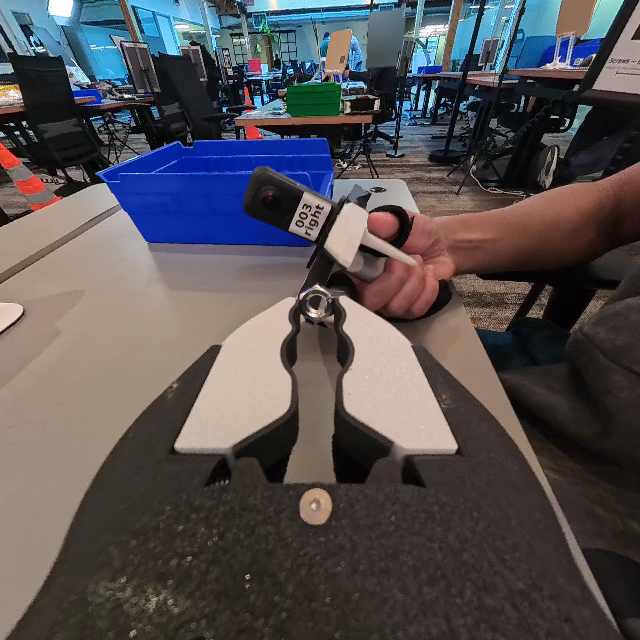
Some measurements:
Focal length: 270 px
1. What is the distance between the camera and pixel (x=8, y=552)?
15.0 cm
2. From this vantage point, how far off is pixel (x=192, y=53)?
316.3 cm
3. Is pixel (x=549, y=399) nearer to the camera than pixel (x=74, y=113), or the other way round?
Pixel (x=549, y=399)
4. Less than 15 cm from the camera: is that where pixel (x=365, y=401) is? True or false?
True
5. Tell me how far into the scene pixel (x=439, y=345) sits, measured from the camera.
24.9 cm
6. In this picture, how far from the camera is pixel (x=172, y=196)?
35.4 cm
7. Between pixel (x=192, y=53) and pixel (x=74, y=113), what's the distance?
178.8 cm
